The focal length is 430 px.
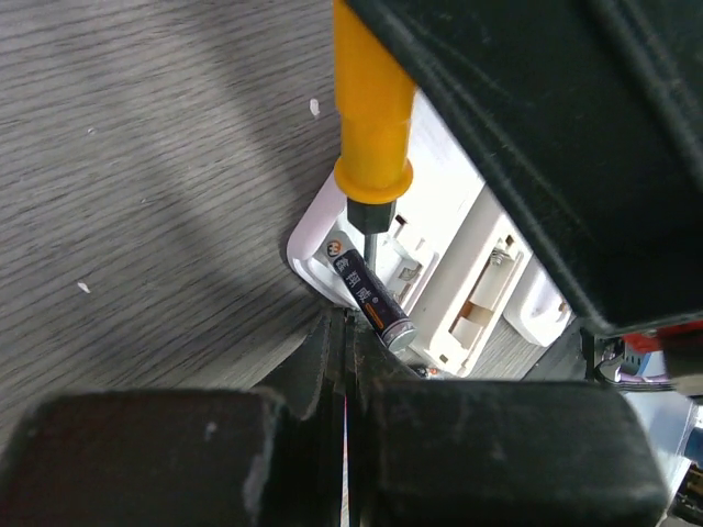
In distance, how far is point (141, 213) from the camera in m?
0.11

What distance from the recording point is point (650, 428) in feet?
1.64

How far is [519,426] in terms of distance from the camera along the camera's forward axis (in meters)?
0.03

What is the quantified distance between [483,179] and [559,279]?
0.02 meters

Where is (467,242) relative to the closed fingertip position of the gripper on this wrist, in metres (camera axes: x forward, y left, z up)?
(0.025, -0.050, 0.028)

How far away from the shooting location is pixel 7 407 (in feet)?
0.32

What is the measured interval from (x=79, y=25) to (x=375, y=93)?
0.219 feet

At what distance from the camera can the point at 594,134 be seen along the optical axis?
0.201 feet

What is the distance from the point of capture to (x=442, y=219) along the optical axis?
0.16 meters

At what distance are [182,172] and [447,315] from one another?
4.25 inches

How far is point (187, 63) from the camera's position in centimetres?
10.6

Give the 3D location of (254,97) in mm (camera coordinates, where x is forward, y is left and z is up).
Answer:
(118, 27, 46)

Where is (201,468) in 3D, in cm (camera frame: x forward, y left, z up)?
(3.1, 1.1, -1.5)

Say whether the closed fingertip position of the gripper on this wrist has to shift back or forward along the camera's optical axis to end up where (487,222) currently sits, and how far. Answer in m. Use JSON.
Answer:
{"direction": "forward", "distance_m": 0.023}

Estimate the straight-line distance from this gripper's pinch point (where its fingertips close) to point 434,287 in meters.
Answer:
0.05

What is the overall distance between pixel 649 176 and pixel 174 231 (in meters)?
0.10

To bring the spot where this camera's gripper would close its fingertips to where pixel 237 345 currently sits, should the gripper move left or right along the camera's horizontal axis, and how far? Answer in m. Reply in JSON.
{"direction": "left", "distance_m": 0.032}

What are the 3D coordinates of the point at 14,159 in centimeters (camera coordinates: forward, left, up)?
(8.9, 7.0, 2.2)

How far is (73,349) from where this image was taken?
0.338 feet

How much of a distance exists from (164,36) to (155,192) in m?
0.04

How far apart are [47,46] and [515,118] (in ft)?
0.31

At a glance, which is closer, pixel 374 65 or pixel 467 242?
pixel 374 65

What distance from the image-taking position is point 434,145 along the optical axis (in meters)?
0.15

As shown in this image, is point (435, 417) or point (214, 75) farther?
point (214, 75)

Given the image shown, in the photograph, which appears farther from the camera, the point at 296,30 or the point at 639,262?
the point at 296,30

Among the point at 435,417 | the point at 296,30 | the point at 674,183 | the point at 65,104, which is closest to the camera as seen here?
the point at 435,417

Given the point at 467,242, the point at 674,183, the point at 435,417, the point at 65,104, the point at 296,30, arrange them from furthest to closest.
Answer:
1. the point at 467,242
2. the point at 296,30
3. the point at 65,104
4. the point at 674,183
5. the point at 435,417
